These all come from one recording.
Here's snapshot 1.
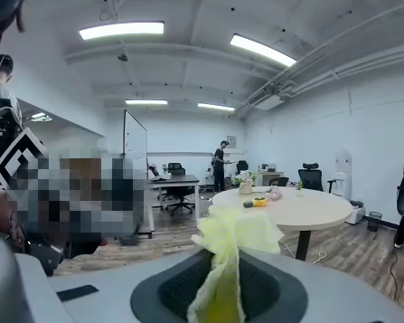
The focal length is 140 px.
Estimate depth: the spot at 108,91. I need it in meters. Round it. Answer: 4.0 m.
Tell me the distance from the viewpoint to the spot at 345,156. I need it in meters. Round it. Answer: 1.9 m.
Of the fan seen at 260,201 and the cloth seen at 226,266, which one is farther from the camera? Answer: The fan.
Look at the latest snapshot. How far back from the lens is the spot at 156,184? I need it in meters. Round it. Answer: 2.0 m.
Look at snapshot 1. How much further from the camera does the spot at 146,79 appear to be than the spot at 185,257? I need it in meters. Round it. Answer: 3.8 m.
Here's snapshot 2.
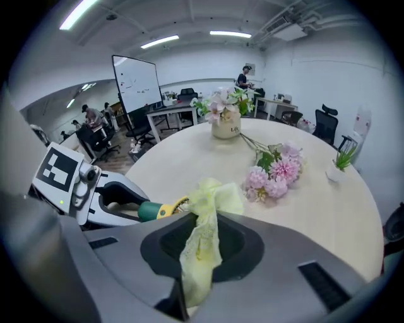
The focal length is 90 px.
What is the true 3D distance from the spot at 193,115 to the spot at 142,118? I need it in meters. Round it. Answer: 1.1 m.
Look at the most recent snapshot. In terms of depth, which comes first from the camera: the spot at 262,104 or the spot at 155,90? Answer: The spot at 155,90.
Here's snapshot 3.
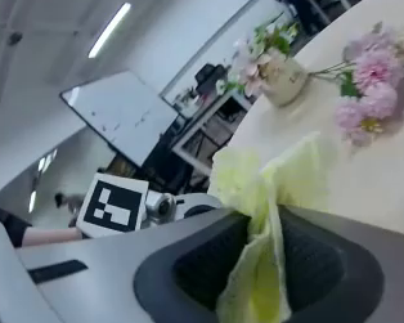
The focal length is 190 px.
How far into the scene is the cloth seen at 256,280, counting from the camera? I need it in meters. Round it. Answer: 0.1 m.
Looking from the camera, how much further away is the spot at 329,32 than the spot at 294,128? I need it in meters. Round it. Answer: 0.1 m.
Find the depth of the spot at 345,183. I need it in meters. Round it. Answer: 0.2 m.
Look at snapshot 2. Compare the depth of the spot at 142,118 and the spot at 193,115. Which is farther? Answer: The spot at 142,118.
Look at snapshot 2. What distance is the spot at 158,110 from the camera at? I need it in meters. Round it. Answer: 1.3 m.
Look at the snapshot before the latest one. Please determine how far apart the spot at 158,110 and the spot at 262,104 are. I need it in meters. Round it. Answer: 4.2 m.
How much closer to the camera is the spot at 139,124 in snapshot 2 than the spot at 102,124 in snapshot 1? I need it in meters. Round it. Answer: 3.1 m.
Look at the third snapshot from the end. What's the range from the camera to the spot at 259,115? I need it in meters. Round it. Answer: 5.1 m.
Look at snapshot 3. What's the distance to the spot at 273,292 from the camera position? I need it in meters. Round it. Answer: 0.1 m.
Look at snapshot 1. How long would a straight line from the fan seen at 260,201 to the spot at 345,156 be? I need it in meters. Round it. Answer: 2.7 m.
